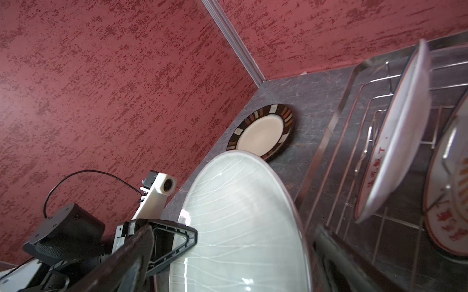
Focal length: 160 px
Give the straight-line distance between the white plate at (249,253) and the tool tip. About 0.06m
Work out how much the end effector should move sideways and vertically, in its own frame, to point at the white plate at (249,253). 0.02m right; 0.06m down
